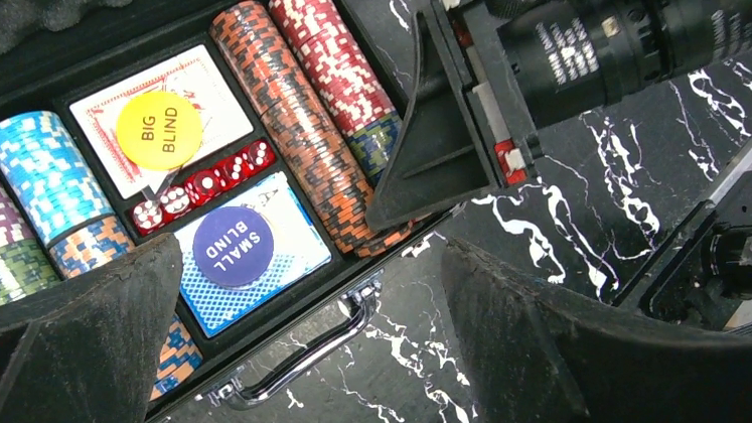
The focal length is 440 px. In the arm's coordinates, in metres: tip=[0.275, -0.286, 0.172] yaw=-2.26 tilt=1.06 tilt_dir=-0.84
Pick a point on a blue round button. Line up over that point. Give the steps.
Blue round button: at (235, 240)
Where the gripper would land: (264, 254)
Gap right in the image: about -0.018 m
Gap up in the image: about 0.008 m
Image right, in the arm's axes = (cos(yaw), sin(yaw)) = (cos(-2.26), sin(-2.26)) = (-0.636, -0.772)
Image up, in the arm's axes = (-sin(yaw), cos(yaw)) = (0.772, -0.636)
Move = gap right * image right + gap up * image up = -0.018 * (-0.636, -0.772) + 0.008 * (0.772, -0.636) = (0.018, 0.009) m
Goal = tip + move = (0.275, -0.286) + (0.018, 0.009) = (0.293, -0.277) m
Distance to move = sqrt(0.018^2 + 0.009^2) = 0.02012 m
Lined up already (within 0.02 m)? 0.02012 >= 0.02, so no
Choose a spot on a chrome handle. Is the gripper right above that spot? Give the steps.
Chrome handle: at (244, 398)
Where the gripper would land: (264, 254)
Gap right in the image: about -0.008 m
Gap up in the image: about -0.088 m
Image right, in the arm's axes = (cos(yaw), sin(yaw)) = (cos(-2.26), sin(-2.26)) = (-0.636, -0.772)
Image up, in the arm's axes = (-sin(yaw), cos(yaw)) = (0.772, -0.636)
Move = gap right * image right + gap up * image up = -0.008 * (-0.636, -0.772) + (-0.088) * (0.772, -0.636) = (-0.063, 0.062) m
Goal = tip + move = (0.275, -0.286) + (-0.063, 0.062) = (0.212, -0.224) m
Distance to move = sqrt((-0.063)^2 + 0.062^2) = 0.088 m
Lined up (within 0.02 m)? 0.088 >= 0.02, so no
